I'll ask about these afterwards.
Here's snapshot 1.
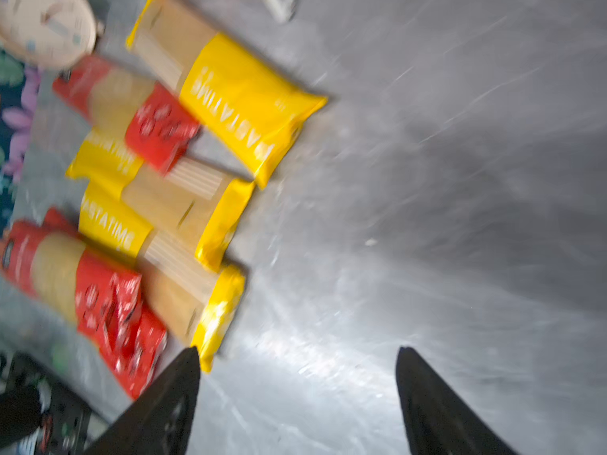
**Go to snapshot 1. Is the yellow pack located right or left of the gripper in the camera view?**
Left

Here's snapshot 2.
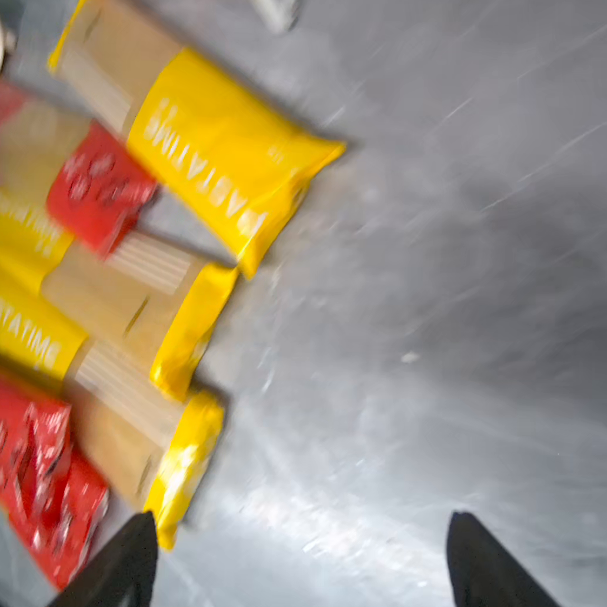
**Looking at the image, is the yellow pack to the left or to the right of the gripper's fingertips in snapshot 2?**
Left

